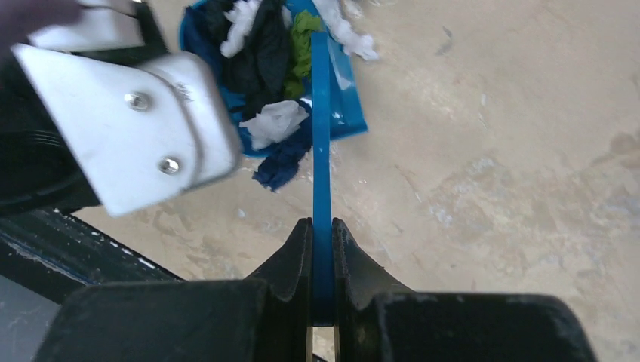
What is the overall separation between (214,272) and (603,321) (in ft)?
1.401

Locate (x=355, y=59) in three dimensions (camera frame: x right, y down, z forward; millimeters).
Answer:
(23, -99, 256)

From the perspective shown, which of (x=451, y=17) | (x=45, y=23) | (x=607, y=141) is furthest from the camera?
(x=607, y=141)

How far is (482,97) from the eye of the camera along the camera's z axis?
265 millimetres

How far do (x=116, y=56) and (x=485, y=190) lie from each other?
0.963 feet

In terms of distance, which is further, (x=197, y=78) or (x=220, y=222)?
(x=220, y=222)

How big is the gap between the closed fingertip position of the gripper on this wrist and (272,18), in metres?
0.152

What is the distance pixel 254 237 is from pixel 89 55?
0.829 feet

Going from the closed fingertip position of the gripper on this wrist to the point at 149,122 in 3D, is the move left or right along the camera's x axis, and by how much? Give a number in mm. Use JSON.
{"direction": "left", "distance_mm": 49}

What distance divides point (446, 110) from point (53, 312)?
46.4 cm

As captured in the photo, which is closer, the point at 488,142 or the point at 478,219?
the point at 488,142

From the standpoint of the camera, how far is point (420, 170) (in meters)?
0.292

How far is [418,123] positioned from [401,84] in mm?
36

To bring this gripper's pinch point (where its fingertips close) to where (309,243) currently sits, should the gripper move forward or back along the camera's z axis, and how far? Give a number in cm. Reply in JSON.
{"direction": "back", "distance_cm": 3.8}

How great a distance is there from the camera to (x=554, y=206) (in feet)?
0.991

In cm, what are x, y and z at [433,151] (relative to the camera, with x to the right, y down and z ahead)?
(9.3, -2.9, 28.5)

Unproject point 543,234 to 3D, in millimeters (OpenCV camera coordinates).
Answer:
(210, 48, 315)

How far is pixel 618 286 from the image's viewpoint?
337mm

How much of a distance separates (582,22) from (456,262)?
22.6 cm

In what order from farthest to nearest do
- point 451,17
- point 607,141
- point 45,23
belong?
point 607,141
point 451,17
point 45,23

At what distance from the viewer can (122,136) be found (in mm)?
94

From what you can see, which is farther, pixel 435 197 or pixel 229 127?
pixel 435 197

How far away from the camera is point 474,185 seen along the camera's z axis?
29.6cm

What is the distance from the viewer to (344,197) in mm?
304

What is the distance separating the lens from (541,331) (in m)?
0.032

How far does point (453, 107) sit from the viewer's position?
269 millimetres

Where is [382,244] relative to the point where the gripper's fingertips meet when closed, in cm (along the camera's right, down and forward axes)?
(5.7, 3.2, 17.6)
